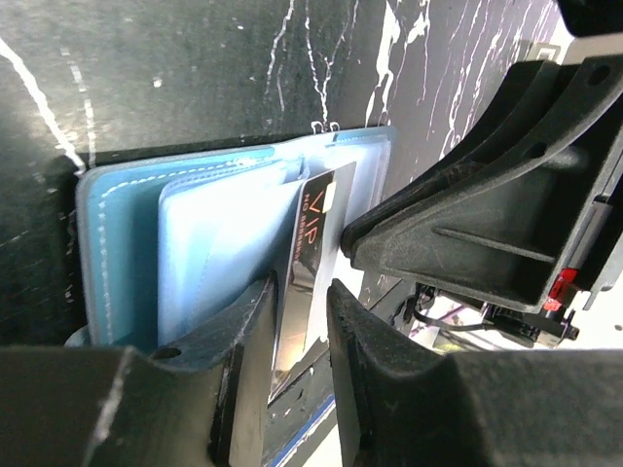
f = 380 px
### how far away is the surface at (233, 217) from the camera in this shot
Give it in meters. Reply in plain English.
The depth of the surface at (233, 217) is 0.108 m.

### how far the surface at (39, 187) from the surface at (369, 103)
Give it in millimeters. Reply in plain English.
Measured point to point, the surface at (39, 187) and the surface at (369, 103) are 135 mm apart.

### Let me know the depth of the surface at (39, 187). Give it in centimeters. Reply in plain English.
The surface at (39, 187) sits 7.3 cm from the camera.

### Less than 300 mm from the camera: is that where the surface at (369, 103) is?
Yes.

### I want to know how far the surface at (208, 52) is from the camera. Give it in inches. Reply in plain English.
Measured from the camera, the surface at (208, 52) is 3.7 in away.

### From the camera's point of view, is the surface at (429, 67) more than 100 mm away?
Yes.

